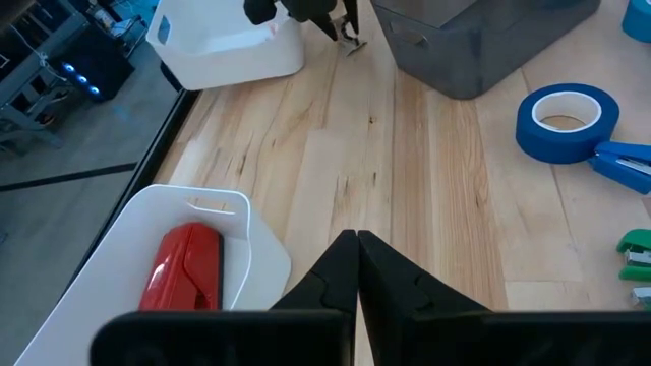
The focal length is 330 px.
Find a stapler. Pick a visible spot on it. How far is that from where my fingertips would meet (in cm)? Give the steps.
Where the fingertips would meet: at (358, 244), depth ≈ 11.0 cm
Stapler: at (184, 283), depth ≈ 25.7 cm
Ahead = object depth − fingertip depth = 25.7 − 11.0 = 14.7 cm
Right of the fingertips ≈ -12.2 cm
Down from the fingertips ≈ 5.7 cm
Distance = √(ahead² + right² + down²) = √(14.7² + (-12.2)² + 5.7²) = 19.9 cm
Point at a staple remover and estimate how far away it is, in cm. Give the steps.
Position in the image: (620, 161)
Edges: (619, 182), (623, 143)
Size in the image = √((623 − 619)² + (182 − 143)²) = 39 px
Real size ≈ 2.6 cm
Distance from the camera = focal length × real size / size in the image = 330 × 2.6 / 39 = 22.0 cm
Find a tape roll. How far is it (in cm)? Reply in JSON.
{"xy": [559, 146], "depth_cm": 23.4}
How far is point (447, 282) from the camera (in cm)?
22.7
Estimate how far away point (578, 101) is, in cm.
24.6
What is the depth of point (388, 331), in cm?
7.0
